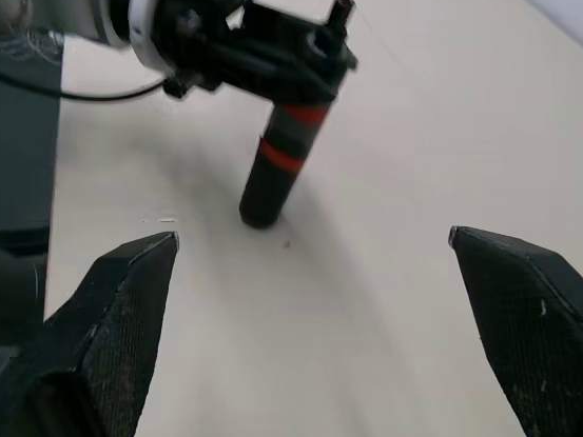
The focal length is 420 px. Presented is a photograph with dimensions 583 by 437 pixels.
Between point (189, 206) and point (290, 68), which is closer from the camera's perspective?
point (290, 68)

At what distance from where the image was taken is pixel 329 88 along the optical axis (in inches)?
8.02

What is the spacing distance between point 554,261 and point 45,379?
0.273ft

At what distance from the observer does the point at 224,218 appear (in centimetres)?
28.9

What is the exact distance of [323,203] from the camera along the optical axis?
1.048ft

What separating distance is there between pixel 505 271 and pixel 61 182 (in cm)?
27.8

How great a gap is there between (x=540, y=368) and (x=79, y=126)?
0.32 m

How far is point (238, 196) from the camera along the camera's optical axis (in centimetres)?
30.1

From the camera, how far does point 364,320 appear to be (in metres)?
0.27

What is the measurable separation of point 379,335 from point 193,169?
17.2 centimetres

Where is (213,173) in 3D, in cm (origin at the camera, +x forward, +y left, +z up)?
(30.8, 5.8, 3.3)

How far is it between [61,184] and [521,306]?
0.28 m

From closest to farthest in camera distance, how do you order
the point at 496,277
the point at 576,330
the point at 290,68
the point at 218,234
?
the point at 576,330 < the point at 496,277 < the point at 290,68 < the point at 218,234

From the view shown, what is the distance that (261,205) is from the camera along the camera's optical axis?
0.27 m

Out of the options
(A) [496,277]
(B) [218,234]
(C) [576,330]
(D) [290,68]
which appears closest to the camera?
(C) [576,330]

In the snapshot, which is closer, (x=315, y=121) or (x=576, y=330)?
(x=576, y=330)

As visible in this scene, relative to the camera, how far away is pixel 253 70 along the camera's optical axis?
0.20m

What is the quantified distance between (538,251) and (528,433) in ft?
0.11

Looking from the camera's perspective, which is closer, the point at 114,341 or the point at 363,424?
the point at 114,341

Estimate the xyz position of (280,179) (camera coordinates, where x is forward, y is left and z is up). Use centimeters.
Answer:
(25.3, 0.7, 2.3)

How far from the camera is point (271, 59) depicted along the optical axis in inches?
7.85

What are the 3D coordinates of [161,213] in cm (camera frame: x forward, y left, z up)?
(27.8, 8.8, 0.3)

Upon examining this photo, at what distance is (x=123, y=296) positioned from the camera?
0.220 feet
